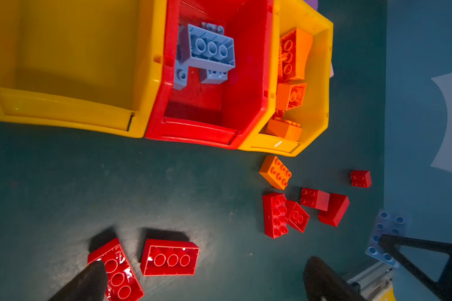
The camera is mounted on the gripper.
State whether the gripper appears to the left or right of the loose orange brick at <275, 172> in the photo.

left

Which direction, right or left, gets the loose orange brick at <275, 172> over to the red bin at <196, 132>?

left

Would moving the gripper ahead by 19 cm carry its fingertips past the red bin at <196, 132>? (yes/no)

Yes.

